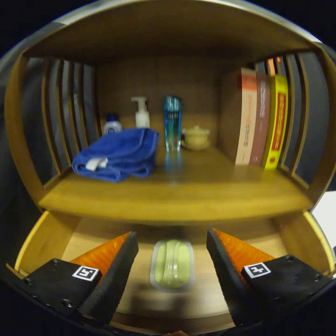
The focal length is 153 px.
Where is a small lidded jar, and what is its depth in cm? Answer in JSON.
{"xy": [196, 137], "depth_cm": 42.7}
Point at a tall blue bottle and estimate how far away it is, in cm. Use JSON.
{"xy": [172, 122], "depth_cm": 43.4}
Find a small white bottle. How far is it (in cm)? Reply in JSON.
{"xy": [112, 125], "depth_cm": 44.8}
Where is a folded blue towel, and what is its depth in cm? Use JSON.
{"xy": [117, 158], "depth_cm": 30.0}
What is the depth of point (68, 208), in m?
0.22
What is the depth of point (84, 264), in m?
0.07
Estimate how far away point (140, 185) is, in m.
0.29
